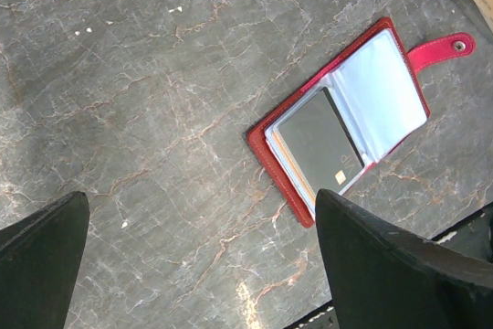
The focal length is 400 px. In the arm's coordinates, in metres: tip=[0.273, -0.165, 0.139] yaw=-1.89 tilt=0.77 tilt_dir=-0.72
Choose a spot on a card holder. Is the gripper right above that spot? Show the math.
Card holder: pixel (369, 76)
Spot straight below the gripper: (134, 142)
Offset right in the image ~ 0.191 m
Offset up in the image ~ 0.042 m
Image right, in the arm's axes = (cos(yaw), sin(yaw)) = (cos(-1.89), sin(-1.89)) = (-0.314, -0.949)
Image up, in the arm's axes = (-sin(yaw), cos(yaw)) = (0.949, -0.314)
Move = offset right * image right + offset up * image up = 0.191 * (-0.314, -0.949) + 0.042 * (0.949, -0.314) = (-0.020, -0.194) m
New position = tip + move = (0.273, -0.165) + (-0.020, -0.194) = (0.253, -0.359) m
Distance to move = sqrt((-0.020)**2 + (-0.194)**2) = 0.195 m
Lined up (within 0.02 m)? 0.195 >= 0.02, so no
